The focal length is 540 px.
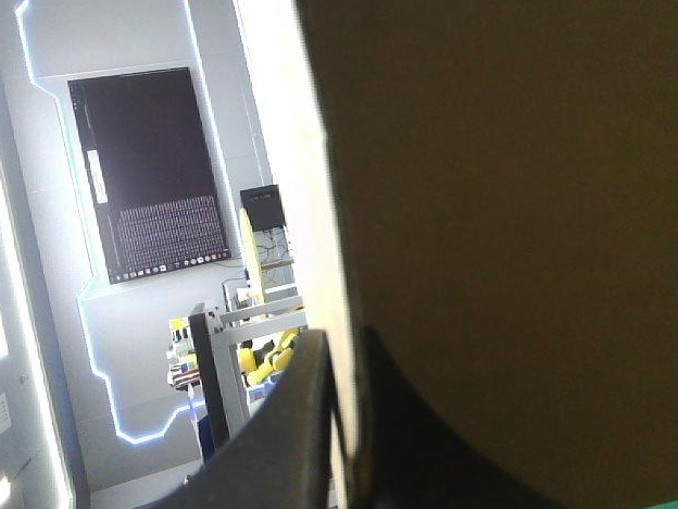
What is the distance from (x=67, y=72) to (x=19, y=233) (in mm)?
1194

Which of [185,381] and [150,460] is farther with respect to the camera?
[150,460]

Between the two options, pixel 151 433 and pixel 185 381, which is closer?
pixel 185 381

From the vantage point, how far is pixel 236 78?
4.068 m

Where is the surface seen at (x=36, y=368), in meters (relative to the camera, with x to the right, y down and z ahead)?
(-2.152, 0.805, 3.900)

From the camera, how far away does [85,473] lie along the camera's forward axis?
4305mm

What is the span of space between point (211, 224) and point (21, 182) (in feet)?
4.413

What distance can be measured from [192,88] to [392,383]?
168.40 inches

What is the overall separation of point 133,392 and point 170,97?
2.296m

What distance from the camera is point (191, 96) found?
402.9 centimetres

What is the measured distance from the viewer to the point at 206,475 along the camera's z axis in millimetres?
68

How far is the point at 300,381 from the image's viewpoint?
0.094 m

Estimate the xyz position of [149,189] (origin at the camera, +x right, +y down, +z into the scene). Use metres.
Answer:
(-1.432, -0.491, 4.051)

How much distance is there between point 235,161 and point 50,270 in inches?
61.88

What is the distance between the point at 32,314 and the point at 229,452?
14.198 feet

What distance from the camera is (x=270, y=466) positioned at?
7.0 centimetres

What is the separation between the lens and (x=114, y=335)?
13.720 feet

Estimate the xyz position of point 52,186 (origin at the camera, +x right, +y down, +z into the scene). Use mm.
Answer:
(-2084, -498, 3919)

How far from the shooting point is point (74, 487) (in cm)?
413.0

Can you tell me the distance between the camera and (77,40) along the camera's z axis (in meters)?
3.806
